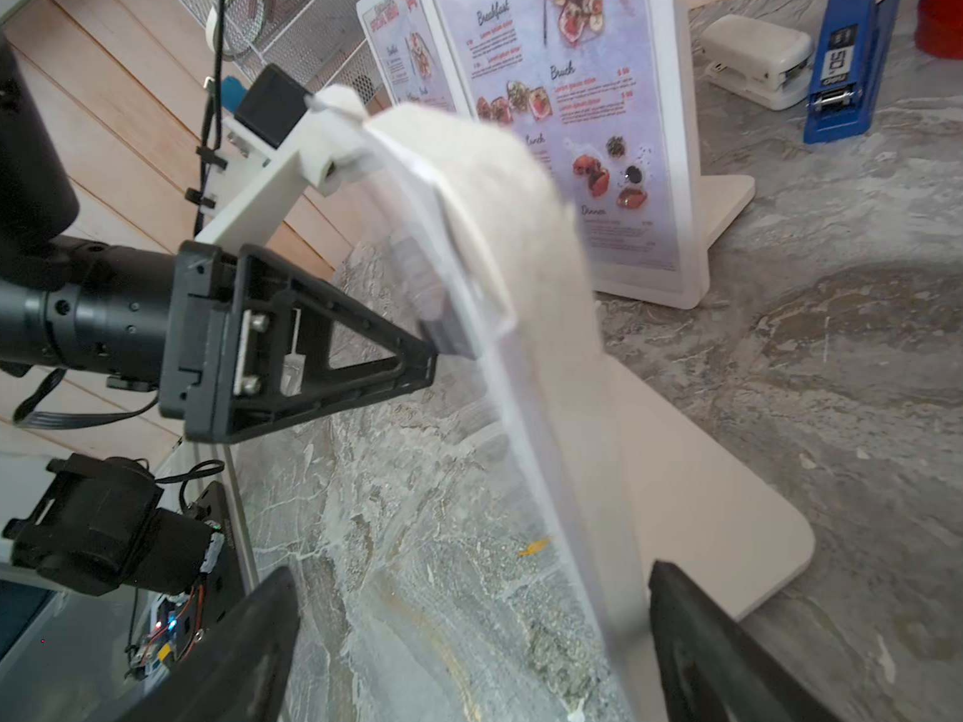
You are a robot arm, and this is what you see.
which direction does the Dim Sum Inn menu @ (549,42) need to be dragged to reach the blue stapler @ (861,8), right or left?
Right.
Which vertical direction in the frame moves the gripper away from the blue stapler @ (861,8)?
Down.
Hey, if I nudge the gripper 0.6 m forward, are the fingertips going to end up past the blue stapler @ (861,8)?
Yes.
